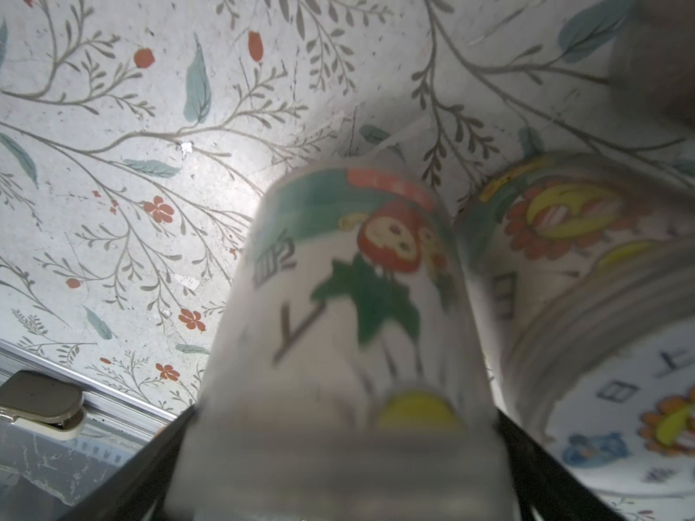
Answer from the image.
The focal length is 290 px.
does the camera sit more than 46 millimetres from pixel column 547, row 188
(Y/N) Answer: Y
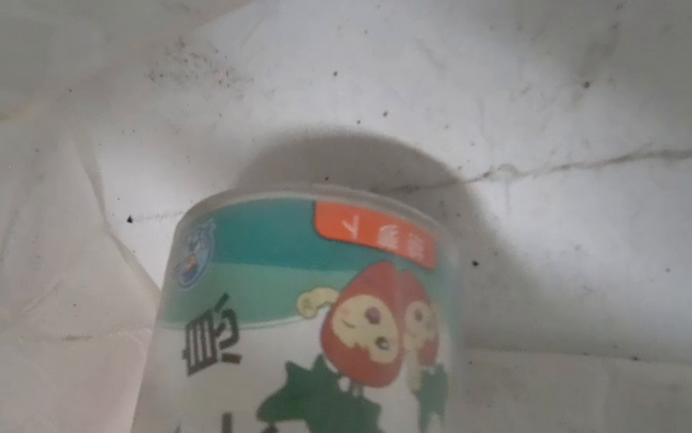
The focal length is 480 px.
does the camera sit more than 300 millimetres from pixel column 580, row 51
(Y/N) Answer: N
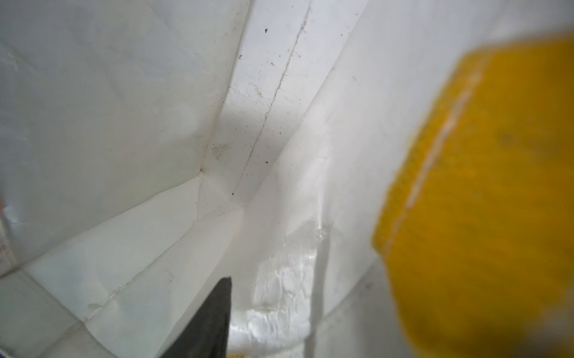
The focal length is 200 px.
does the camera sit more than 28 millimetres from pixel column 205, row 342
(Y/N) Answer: Y
